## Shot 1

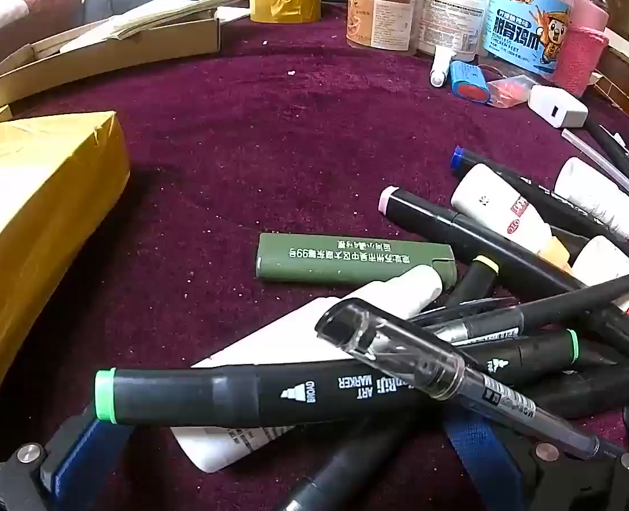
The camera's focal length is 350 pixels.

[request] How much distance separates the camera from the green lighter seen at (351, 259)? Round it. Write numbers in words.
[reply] Thirteen centimetres
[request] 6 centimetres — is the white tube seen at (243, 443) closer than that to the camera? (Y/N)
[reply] N
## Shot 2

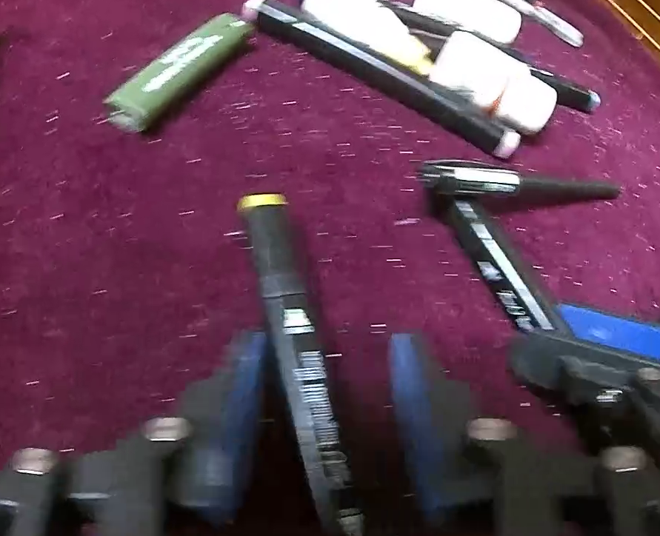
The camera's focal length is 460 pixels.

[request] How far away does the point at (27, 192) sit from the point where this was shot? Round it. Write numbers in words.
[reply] Thirteen centimetres
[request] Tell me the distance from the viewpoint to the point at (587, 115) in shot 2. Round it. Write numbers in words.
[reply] Twenty-six centimetres
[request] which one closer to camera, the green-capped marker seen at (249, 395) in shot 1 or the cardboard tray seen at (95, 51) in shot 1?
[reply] The green-capped marker
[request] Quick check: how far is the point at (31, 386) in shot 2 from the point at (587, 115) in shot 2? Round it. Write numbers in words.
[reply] Thirty-two centimetres
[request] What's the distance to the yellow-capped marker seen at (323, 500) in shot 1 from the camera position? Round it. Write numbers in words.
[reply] Eight centimetres
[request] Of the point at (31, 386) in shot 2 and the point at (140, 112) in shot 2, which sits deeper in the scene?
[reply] The point at (140, 112) in shot 2
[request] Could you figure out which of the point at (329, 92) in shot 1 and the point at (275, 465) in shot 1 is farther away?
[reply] The point at (329, 92) in shot 1
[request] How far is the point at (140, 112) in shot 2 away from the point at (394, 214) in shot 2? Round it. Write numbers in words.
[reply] Ten centimetres
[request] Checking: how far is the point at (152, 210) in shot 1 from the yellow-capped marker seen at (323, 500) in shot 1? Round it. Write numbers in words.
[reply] Fourteen centimetres
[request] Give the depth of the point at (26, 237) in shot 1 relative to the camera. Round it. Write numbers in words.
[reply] Ten centimetres
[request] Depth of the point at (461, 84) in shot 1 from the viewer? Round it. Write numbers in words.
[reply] Twenty-six centimetres
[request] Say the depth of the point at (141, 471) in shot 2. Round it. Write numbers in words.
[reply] Seven centimetres
